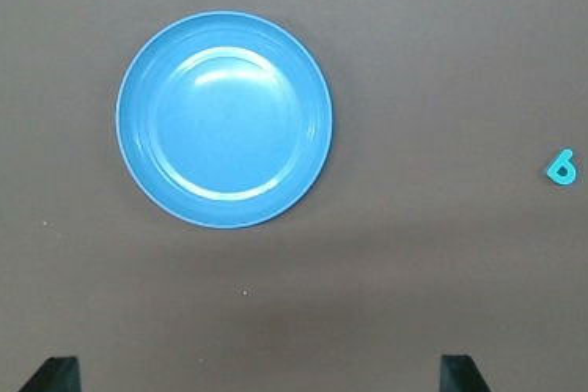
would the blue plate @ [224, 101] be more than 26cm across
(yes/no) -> no
